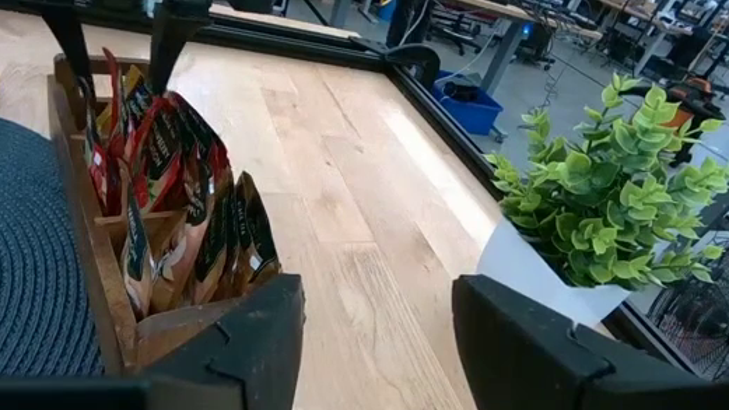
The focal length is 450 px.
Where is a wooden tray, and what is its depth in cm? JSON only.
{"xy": [133, 343], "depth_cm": 16.3}
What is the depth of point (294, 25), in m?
0.722
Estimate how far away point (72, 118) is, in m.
0.266
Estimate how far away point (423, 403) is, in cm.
24.3
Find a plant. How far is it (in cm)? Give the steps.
Pixel: (598, 203)
Endpoints: (536, 112), (708, 274)
Apparent span = √((708 − 536)² + (274 − 112)²) = 236 px
Actual span ≈ 12.3 cm
Depth = focal length × actual span ÷ apparent span = 450 × 12.3 ÷ 236 = 23.5 cm
